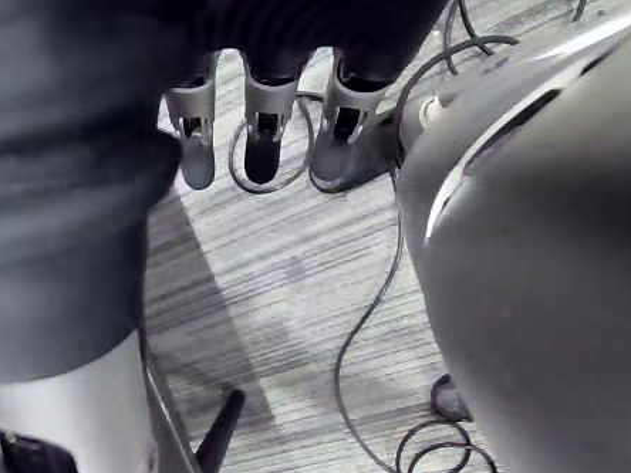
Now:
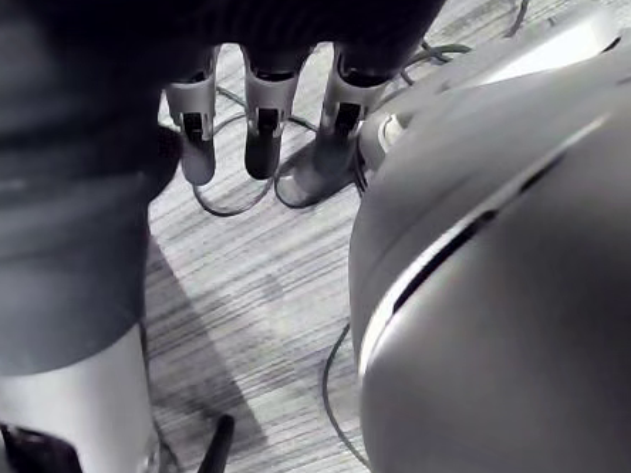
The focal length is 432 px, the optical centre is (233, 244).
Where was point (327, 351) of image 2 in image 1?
[343, 338]
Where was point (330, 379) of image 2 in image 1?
[343, 366]
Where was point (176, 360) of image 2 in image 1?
[194, 331]
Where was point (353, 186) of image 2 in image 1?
[386, 176]
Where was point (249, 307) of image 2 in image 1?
[270, 287]
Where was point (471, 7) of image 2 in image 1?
[526, 6]
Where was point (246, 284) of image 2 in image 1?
[270, 264]
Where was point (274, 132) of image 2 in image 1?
on the gripper
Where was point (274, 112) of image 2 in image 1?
on the gripper
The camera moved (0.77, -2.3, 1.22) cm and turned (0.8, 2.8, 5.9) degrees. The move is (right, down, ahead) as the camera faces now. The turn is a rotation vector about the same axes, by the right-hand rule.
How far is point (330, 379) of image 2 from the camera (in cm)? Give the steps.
Same point in image 1: (343, 366)
Lens distortion: small
Without the rotation = (343, 366) rotated by (-0.8, -2.8, -5.9) degrees = (333, 360)
Parallax in y = 360 − 379 = -19 px
Pixels from centre = 360 − 244 = 116 px
Depth = (focal length × move down − pixels from centre × move ahead) / parallax = (432 × (-2.3) − 116 × 1.22) / (-19) = (-993.6 − 141.52) / (-19) = -1135.12 / (-19) = 59.7 cm
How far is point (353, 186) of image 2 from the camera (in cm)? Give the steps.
Same point in image 1: (386, 176)
Lens distortion: small
Without the rotation = (386, 176) rotated by (-0.8, -2.8, -5.9) degrees = (355, 169)
Parallax in y = 169 − 186 = -17 px
Pixels from centre = 169 − 244 = -75 px
Depth = (focal length × move down − pixels from centre × move ahead) / parallax = (432 × (-2.3) − (-75) × 1.22) / (-17) = (-993.6 − (-91.5)) / (-17) = -902.1 / (-17) = 53.1 cm
